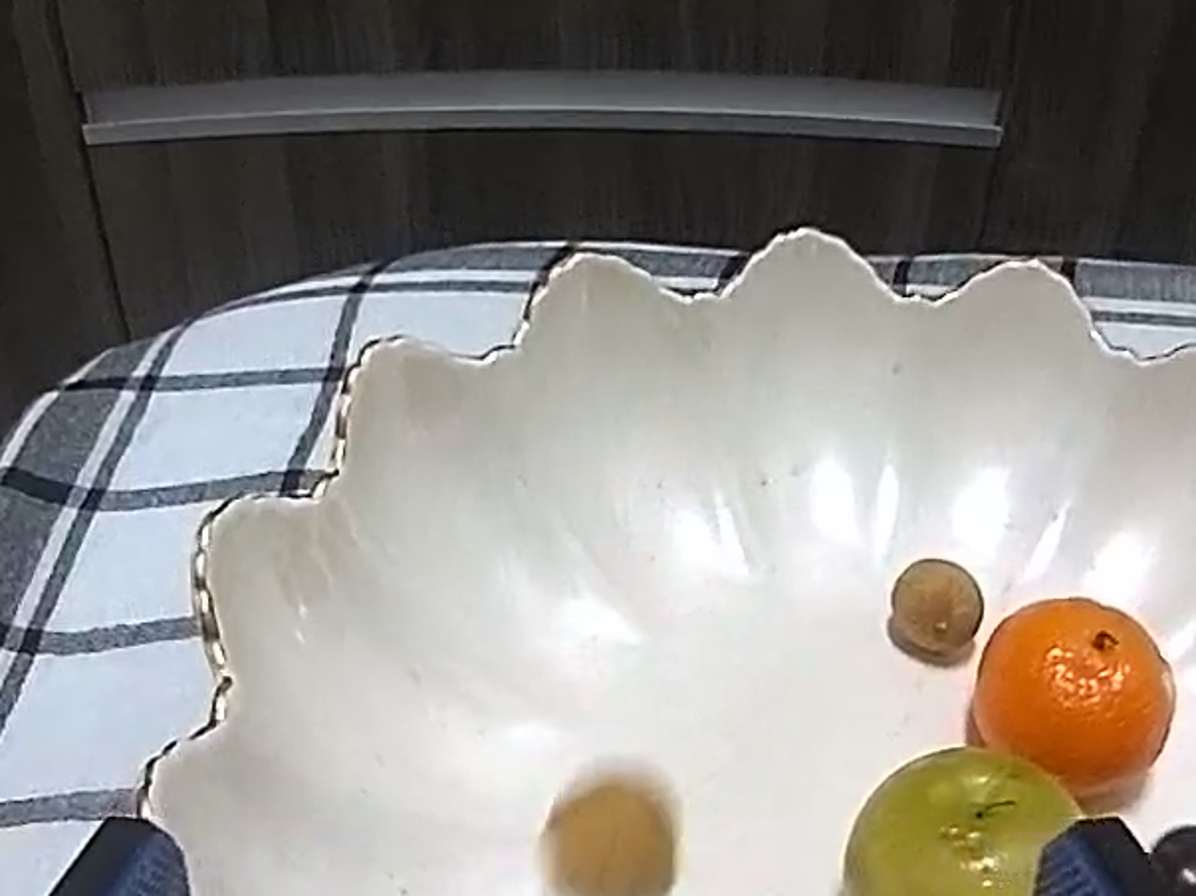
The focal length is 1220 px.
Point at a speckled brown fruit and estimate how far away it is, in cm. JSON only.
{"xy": [607, 833], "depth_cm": 23.0}
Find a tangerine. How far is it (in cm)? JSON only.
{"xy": [1072, 680], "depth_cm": 24.0}
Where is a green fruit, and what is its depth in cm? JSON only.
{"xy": [949, 841], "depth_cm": 20.0}
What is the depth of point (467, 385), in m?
0.280
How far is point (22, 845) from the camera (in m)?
0.243
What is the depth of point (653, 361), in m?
0.306
